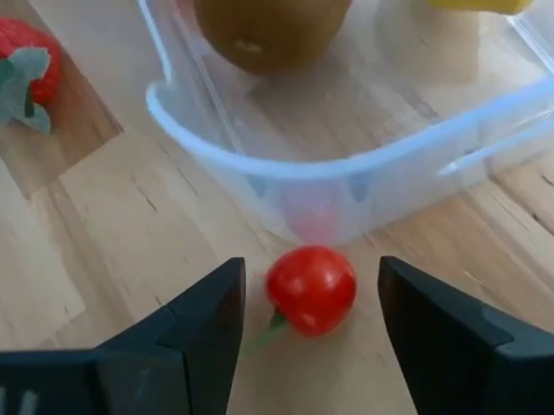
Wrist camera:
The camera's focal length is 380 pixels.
### In a coordinate system for this image where y increases upward, would the brown fruit located at column 270, row 35 get a higher y value than the small red cherry tomato located at column 312, row 281?
Yes.

### Tearing strips off a print of this image starting at its bottom, which of the brown fruit located at column 270, row 35 or the small red cherry tomato located at column 312, row 281 is torn away first?
The small red cherry tomato.

